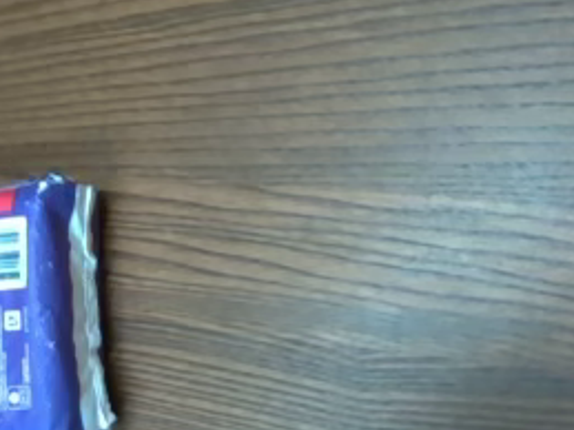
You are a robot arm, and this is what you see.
**Please verify whether the lens is less than 0.6 meters from the point at (470, 289).**
yes

**Please verify whether the lens is less than 0.7 meters from the point at (291, 134).**
yes

**Please verify whether the lens is less than 0.18 meters from the point at (162, 21).**
no

**Please verify whether the lens is less than 0.2 meters from the point at (32, 72).**
no

**Please verify whether the lens is less than 0.2 meters from the point at (140, 313).**
no

**Please verify whether the lens is less than 0.6 meters from the point at (468, 116).**
yes

